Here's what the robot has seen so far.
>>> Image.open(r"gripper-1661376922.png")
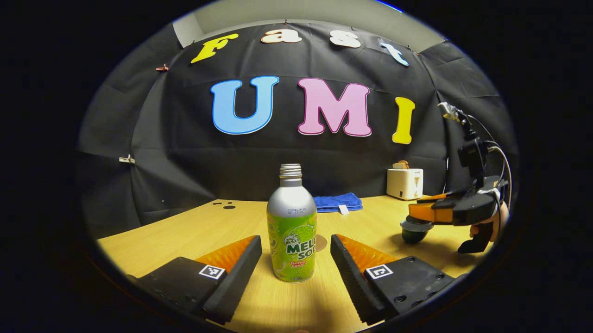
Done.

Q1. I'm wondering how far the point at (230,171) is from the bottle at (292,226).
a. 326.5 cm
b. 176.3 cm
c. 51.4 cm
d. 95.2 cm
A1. c. 51.4 cm

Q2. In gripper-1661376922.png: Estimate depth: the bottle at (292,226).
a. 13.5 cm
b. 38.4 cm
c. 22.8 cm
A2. a. 13.5 cm

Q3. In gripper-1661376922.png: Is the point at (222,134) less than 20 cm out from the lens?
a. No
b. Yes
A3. a. No

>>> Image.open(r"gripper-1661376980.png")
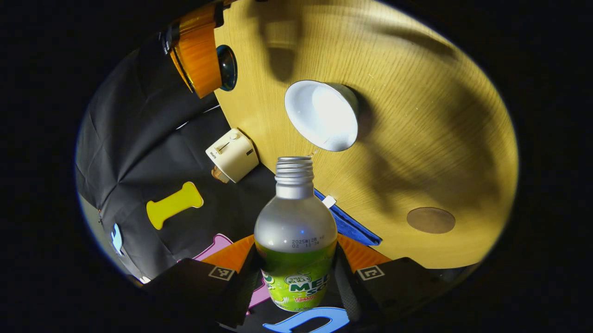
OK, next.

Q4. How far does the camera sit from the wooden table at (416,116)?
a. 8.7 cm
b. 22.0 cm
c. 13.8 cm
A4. a. 8.7 cm

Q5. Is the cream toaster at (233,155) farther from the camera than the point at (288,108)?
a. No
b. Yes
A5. b. Yes

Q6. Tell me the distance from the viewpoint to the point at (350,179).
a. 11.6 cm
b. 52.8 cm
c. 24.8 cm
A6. c. 24.8 cm

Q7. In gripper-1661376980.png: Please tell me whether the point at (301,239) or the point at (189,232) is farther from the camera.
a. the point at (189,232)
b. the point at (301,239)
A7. a. the point at (189,232)

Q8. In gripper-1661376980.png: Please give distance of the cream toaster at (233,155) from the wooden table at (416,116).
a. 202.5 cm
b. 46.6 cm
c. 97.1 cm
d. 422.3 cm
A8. b. 46.6 cm

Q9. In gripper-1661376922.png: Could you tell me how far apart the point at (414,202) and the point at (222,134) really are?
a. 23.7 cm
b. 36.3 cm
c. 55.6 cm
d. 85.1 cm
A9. d. 85.1 cm

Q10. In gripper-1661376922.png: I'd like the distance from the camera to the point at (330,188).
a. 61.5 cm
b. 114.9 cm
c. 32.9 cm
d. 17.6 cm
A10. a. 61.5 cm

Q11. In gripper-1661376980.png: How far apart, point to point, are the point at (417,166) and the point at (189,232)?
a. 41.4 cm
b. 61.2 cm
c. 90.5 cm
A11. b. 61.2 cm

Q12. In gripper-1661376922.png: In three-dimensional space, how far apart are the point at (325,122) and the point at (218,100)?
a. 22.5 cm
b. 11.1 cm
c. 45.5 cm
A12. c. 45.5 cm

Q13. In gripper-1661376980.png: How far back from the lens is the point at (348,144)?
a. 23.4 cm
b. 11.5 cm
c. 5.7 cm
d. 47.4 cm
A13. b. 11.5 cm

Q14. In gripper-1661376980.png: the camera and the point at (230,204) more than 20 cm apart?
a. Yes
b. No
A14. a. Yes

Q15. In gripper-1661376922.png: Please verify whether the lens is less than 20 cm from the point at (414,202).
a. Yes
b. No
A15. b. No

